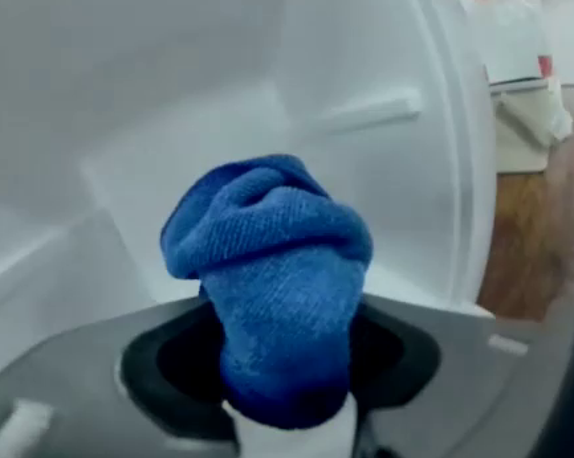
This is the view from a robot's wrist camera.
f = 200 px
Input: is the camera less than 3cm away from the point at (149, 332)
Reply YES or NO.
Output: NO
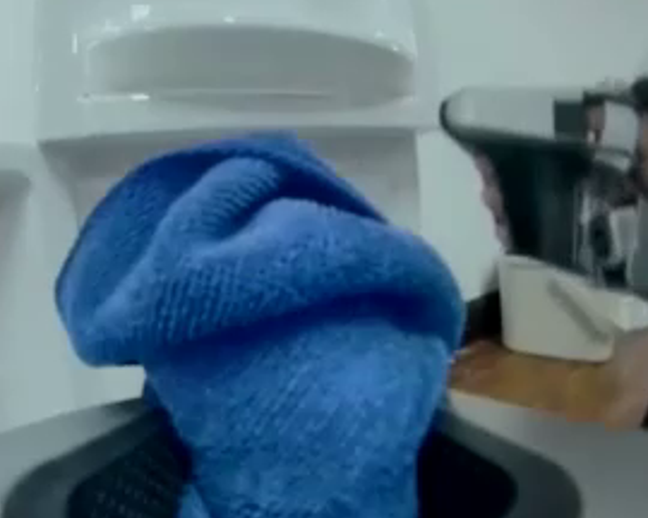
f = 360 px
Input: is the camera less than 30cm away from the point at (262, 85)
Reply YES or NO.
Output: YES
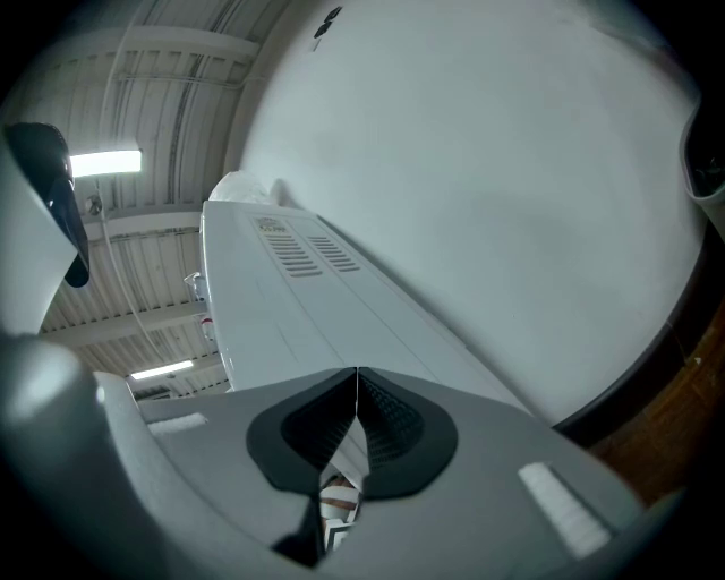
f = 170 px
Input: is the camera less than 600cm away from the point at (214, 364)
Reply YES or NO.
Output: YES
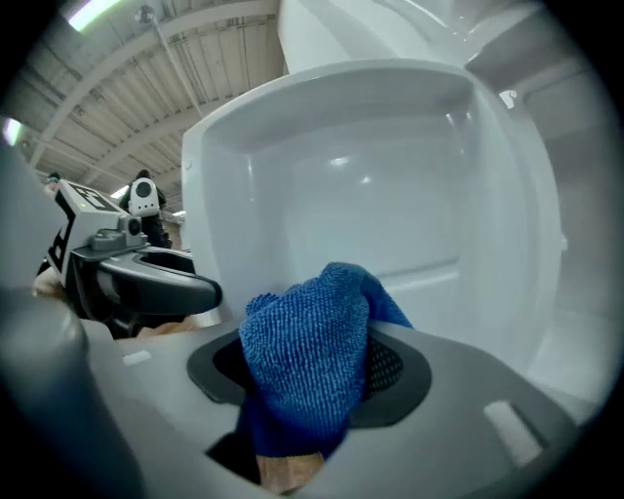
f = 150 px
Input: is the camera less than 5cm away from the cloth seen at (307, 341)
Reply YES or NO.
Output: NO
